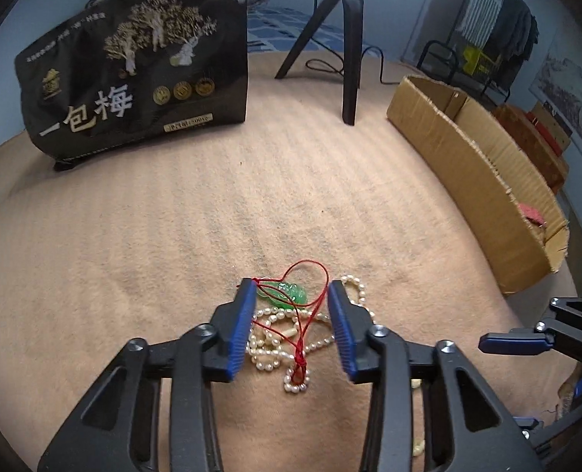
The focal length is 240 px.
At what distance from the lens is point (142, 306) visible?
11.7 cm

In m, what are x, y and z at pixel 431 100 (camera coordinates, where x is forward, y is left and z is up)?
(0.243, -0.196, 0.185)

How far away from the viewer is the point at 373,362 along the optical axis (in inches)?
2.63

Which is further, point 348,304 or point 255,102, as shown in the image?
point 255,102

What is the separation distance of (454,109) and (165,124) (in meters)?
0.39

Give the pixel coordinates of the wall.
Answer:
[5,69]

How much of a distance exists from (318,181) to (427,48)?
1.96m

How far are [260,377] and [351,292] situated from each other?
0.244 ft

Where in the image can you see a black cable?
[326,67]

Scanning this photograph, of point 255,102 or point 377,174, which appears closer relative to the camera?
point 377,174

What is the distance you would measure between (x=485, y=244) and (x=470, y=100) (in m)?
0.25

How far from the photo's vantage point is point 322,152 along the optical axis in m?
0.20

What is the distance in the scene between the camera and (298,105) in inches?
9.34

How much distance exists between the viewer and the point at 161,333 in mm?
112

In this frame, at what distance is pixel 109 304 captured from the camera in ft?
0.37

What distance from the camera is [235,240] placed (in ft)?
0.48

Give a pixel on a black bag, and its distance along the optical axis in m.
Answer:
(134, 73), 0.128 m

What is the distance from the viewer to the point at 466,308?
0.464 feet

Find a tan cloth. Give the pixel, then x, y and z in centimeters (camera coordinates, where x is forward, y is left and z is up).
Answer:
(211,222), at (15.1, 5.3, 0.9)

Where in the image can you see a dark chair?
(441, 62)

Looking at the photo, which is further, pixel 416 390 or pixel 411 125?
pixel 411 125

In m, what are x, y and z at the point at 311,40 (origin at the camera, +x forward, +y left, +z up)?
(0.446, -0.054, 0.498)
